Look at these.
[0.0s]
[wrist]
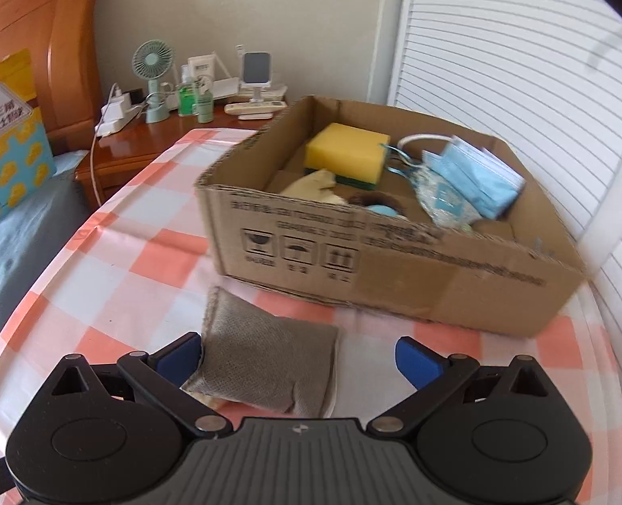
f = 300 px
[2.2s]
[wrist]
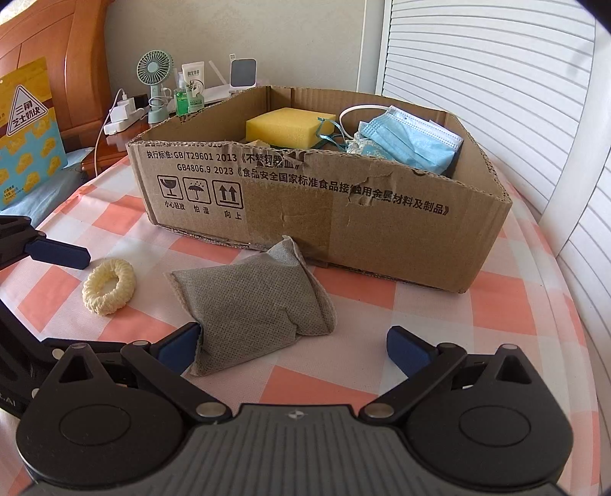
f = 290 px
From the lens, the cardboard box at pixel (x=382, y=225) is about 15 cm away.
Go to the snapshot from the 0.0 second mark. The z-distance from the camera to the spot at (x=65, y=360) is 8 cm.
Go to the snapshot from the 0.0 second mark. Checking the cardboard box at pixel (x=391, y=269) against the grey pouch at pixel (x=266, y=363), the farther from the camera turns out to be the cardboard box.
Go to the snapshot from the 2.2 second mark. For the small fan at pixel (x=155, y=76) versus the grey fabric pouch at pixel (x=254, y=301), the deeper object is the small fan.
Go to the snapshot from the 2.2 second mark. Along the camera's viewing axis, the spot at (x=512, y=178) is 33 cm out.
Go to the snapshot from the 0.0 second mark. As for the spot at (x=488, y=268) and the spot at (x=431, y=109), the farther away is the spot at (x=431, y=109).
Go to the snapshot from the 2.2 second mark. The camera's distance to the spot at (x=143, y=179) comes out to 18 cm.
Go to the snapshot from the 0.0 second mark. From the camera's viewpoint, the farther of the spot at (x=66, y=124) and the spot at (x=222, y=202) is the spot at (x=66, y=124).
